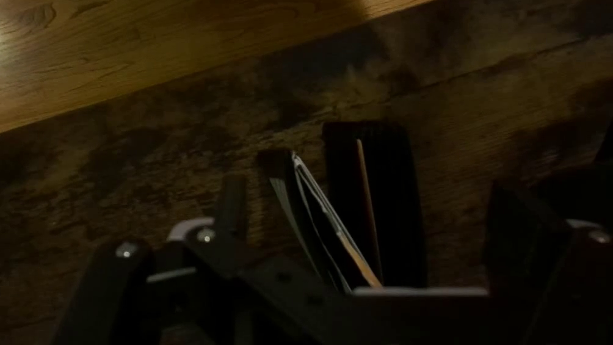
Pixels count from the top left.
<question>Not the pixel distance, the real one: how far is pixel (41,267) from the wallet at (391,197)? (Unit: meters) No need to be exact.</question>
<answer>approx. 0.24 m</answer>
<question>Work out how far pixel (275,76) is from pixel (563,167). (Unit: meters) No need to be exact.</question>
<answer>approx. 0.20 m</answer>
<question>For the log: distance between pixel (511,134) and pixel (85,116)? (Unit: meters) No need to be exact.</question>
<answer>approx. 0.28 m</answer>
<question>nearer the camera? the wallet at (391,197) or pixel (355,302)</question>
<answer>pixel (355,302)</answer>
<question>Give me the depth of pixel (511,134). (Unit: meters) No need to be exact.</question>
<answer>approx. 0.29 m</answer>
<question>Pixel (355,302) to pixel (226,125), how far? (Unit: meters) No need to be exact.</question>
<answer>approx. 0.22 m</answer>
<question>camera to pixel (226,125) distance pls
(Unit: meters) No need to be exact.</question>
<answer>approx. 0.29 m</answer>
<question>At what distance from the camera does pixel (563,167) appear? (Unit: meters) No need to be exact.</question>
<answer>approx. 0.30 m</answer>
